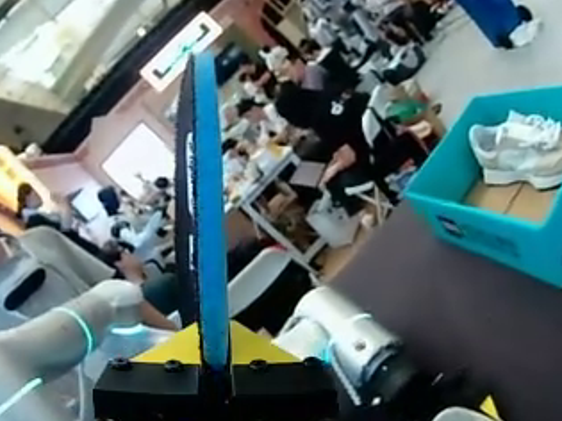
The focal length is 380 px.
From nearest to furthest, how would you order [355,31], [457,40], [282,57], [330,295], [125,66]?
[330,295] < [457,40] < [355,31] < [282,57] < [125,66]

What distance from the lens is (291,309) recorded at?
64.12 inches

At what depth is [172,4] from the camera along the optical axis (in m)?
6.50

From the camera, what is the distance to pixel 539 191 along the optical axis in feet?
1.95

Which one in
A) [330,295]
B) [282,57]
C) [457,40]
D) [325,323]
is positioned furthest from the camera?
[282,57]

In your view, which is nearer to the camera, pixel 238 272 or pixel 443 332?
pixel 443 332

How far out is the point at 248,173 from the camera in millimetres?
2814

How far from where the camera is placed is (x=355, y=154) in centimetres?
196.1

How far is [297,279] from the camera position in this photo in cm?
162.5

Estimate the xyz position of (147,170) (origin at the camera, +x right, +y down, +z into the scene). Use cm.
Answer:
(-260.7, -77.9, 699.4)

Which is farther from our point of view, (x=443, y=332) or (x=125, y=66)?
(x=125, y=66)

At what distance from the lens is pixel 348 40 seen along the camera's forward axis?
4578mm

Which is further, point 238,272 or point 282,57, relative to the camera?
point 282,57

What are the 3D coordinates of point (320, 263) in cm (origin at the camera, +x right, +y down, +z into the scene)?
(30.2, 39.7, 282.1)

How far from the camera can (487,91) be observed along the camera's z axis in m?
2.42

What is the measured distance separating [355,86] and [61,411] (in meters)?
4.30

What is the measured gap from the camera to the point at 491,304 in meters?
0.54

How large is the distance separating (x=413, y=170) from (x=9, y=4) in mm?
5536

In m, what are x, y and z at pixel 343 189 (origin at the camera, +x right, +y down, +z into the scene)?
(0.381, -0.121, 2.265)

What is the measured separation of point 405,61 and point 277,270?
132.83 inches

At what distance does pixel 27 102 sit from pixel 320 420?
731.1 cm

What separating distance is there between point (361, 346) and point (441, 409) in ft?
0.51

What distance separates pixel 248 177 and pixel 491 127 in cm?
222.8
